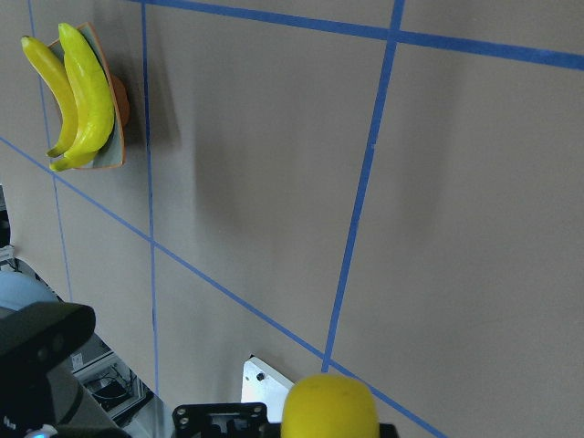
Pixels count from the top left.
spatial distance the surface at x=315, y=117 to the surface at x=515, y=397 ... 13.5in
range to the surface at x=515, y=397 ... 15.7in
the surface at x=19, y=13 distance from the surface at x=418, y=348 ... 39.3in
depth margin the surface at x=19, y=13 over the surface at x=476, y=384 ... 17.8in
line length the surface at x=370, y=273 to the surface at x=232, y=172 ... 9.3in
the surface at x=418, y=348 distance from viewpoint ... 17.9in
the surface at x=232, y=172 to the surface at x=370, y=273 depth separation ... 4.2in
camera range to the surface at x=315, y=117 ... 18.1in
